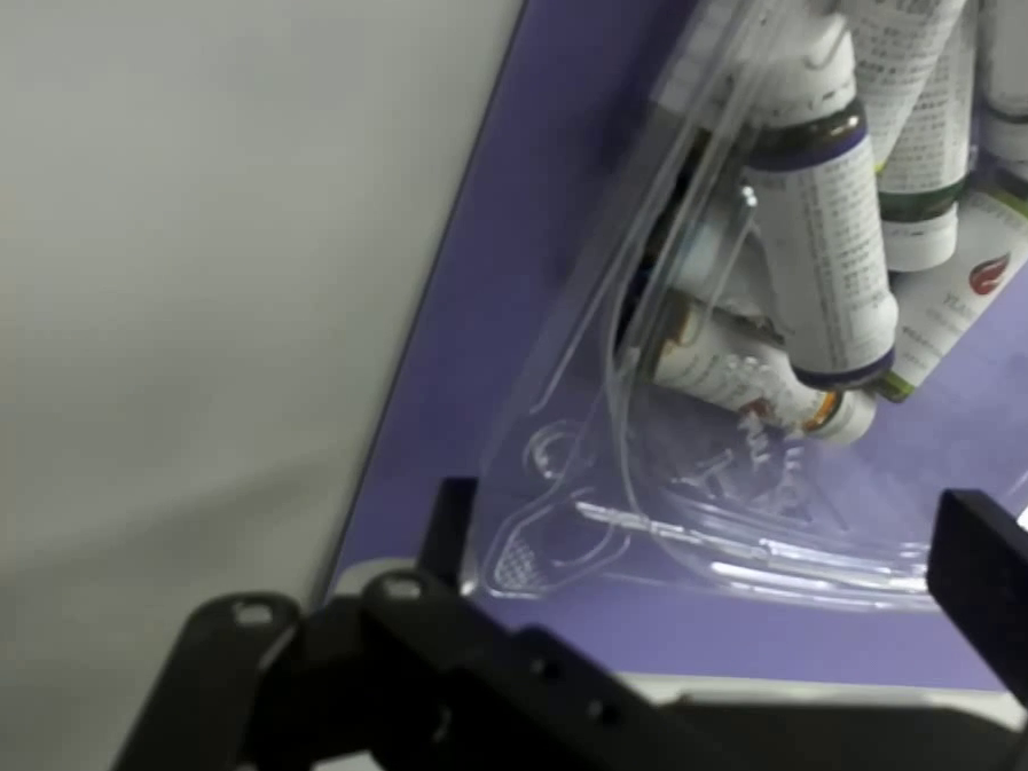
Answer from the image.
Before the grasp: does the white-capped bottle seen at (809, 162) fit within a 0.49 inches grip aperture? Return a boolean.
False
